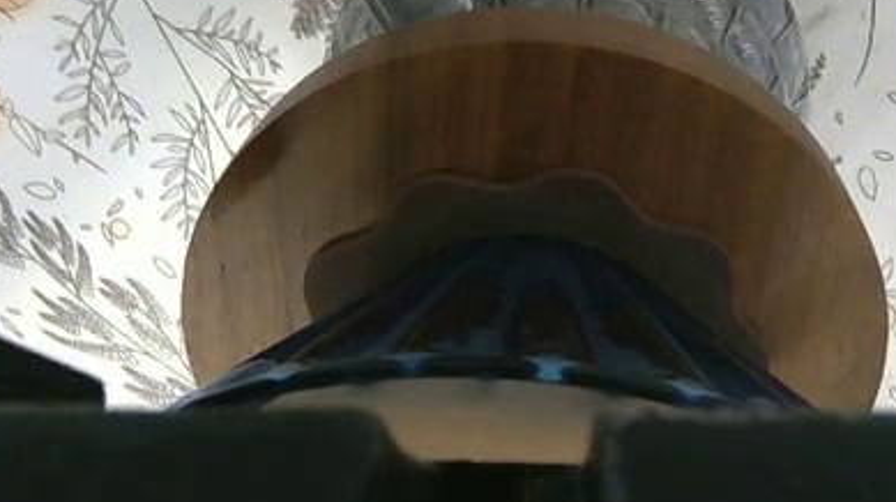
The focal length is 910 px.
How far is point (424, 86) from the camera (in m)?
0.11
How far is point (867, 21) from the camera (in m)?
0.21
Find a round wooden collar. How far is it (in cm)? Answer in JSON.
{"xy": [445, 113], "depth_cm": 11.1}
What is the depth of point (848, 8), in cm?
21.4
